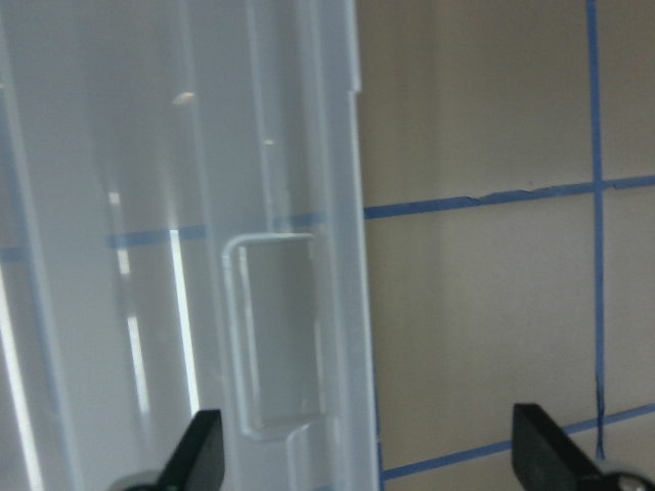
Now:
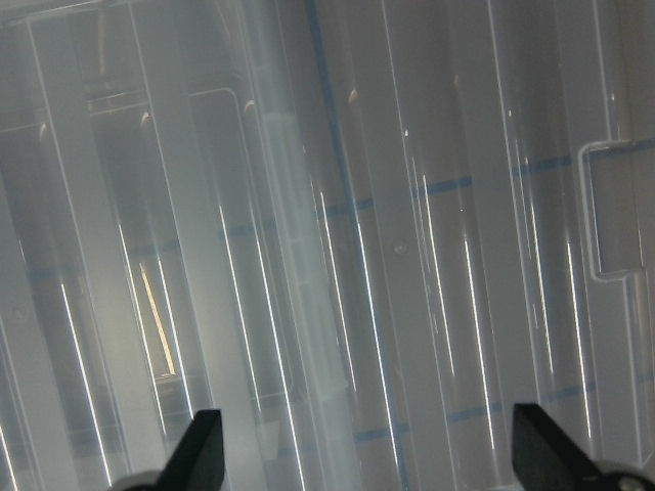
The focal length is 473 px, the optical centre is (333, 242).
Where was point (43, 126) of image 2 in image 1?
out of view
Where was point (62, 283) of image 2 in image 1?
out of view
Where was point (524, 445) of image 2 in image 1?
on the gripper
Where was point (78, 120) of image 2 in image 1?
out of view
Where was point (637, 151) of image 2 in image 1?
[420, 213]
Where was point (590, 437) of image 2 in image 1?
out of view
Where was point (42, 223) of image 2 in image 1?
out of view
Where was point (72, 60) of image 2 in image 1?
out of view
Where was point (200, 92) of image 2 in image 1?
out of view
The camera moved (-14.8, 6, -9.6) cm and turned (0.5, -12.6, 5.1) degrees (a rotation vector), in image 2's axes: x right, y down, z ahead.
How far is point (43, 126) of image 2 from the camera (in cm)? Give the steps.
Match in image 1: out of view, so can't triangulate
Estimated depth ≈ 44.6 cm
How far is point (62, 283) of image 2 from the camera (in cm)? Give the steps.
Match in image 1: out of view, so can't triangulate
Estimated depth ≈ 46.3 cm
